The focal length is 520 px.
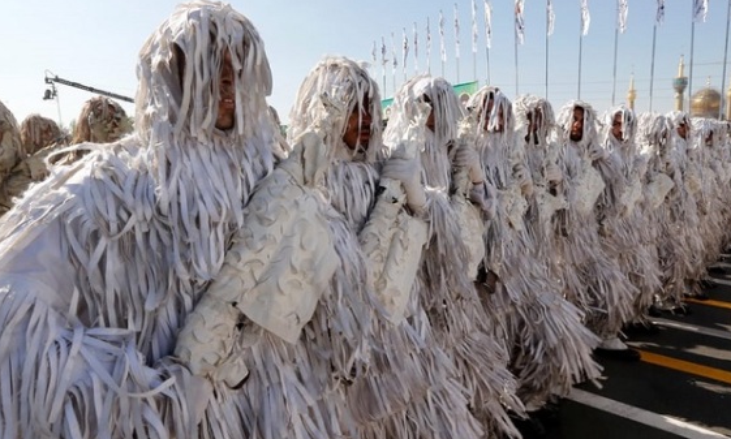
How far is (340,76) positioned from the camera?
1971mm

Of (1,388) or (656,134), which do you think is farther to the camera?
(656,134)

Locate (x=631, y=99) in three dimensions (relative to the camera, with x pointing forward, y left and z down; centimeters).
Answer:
(4205, -2193, -988)

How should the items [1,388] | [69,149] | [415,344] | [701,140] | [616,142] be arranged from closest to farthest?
[1,388], [69,149], [415,344], [616,142], [701,140]

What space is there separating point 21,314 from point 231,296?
0.40 metres

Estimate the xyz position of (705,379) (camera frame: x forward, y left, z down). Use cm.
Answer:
(367, -242, 114)

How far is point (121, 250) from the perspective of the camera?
1206 mm

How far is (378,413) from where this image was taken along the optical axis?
172 cm

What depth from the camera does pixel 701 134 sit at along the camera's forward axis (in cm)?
729

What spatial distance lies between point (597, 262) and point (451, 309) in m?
2.02

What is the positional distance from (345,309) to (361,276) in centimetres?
11

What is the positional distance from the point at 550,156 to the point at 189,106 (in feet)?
9.60

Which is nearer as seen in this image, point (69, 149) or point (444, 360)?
point (69, 149)

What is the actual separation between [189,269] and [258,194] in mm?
243

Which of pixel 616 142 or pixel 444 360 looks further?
pixel 616 142

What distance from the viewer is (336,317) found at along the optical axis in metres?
1.49

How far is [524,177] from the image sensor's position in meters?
3.19

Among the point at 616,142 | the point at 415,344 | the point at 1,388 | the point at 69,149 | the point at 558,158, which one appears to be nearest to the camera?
the point at 1,388

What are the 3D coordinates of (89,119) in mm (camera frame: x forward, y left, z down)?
(3076, 1591, -581)

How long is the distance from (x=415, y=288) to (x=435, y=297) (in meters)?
0.24

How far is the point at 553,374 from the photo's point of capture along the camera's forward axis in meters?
2.93

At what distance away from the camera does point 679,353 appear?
4145 mm

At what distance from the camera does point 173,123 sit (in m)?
1.28
